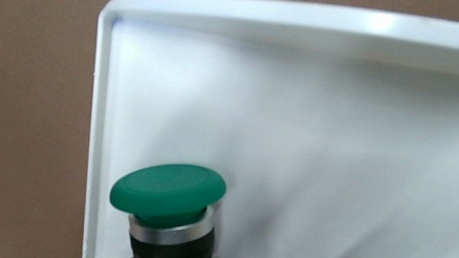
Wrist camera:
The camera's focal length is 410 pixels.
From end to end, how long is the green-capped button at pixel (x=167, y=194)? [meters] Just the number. 0.048
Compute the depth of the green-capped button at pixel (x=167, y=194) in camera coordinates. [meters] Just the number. 0.162
